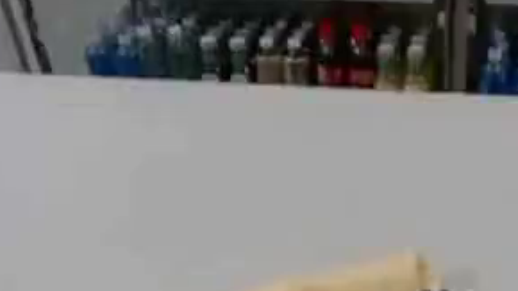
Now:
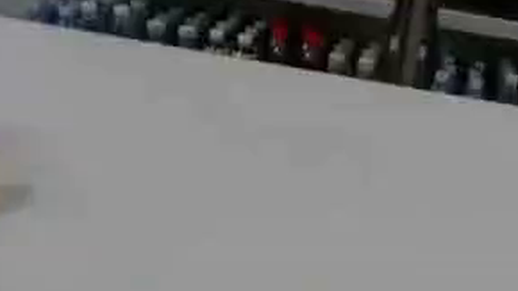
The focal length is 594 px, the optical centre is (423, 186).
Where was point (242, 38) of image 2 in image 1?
[290, 42]
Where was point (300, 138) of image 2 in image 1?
[350, 173]
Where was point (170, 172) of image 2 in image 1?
[224, 231]
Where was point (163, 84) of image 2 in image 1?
[212, 129]
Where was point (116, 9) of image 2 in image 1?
[170, 30]
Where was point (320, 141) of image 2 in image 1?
[370, 174]
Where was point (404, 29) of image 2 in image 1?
[450, 10]
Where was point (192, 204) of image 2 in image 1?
[247, 266]
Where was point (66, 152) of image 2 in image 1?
[126, 222]
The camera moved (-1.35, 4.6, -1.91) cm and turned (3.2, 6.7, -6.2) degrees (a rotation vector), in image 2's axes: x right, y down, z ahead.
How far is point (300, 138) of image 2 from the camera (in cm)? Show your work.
Same point in image 1: (350, 173)
Lens distortion: small
With the camera's turn undone = (350, 173) rotated by (-3.2, -6.7, 6.2) degrees = (278, 194)
Parallax in y = 194 - 138 = 56 px
Pixels from centre = 194 - 186 = 8 px
Depth = (focal length · move down - pixels from centre · move ahead) / parallax = (594 · 4.6 - 8 · (-1.91)) / 56 = (2732.4 - (-15.28)) / 56 = 2747.68 / 56 = 49.1 cm
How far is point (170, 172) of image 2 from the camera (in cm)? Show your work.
Same point in image 1: (224, 231)
Lens distortion: small
With the camera's turn undone = (224, 231) rotated by (-3.2, -6.7, 6.2) degrees = (136, 241)
Parallax in y = 241 - 172 = 69 px
Pixels from centre = 241 - 186 = 55 px
Depth = (focal length · move down - pixels from centre · move ahead) / parallax = (594 · 4.6 - 55 · (-1.91)) / 69 = (2732.4 - (-105.05)) / 69 = 2837.45 / 69 = 41.1 cm
